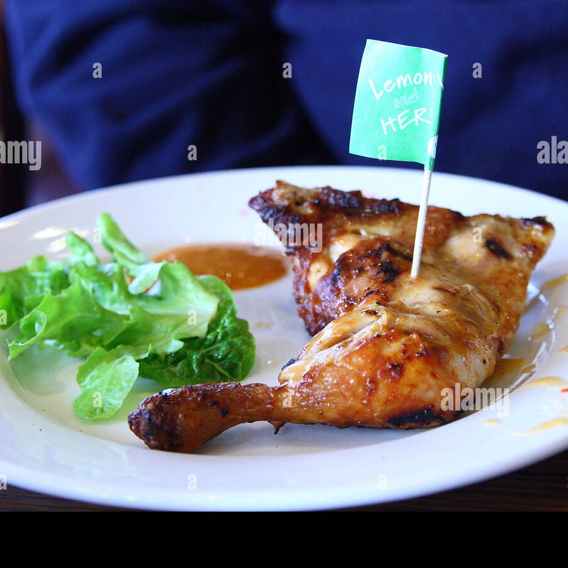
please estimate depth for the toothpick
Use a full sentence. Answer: From the viewpoint of this photo, the toothpick is 39.4 cm away.
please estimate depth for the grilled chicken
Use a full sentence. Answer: From the viewpoint of this photo, the grilled chicken is 35.8 cm away.
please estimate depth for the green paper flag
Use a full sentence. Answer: From the viewpoint of this photo, the green paper flag is 39.1 cm away.
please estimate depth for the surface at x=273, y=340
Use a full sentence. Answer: From the viewpoint of this photo, the surface at x=273, y=340 is 42.8 cm away.
